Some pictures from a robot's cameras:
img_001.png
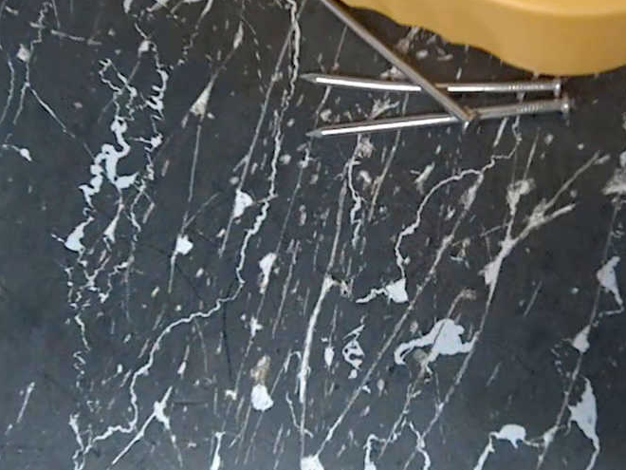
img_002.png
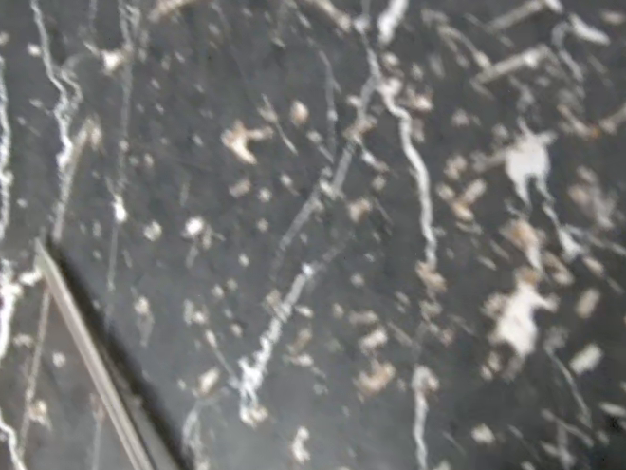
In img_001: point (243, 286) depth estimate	196 millimeters
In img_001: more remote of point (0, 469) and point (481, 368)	point (0, 469)
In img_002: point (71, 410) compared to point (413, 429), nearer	point (413, 429)
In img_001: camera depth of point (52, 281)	218 millimeters
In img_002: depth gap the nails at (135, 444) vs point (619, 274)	31 millimeters
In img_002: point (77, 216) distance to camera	122 millimeters
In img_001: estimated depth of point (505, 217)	170 millimeters
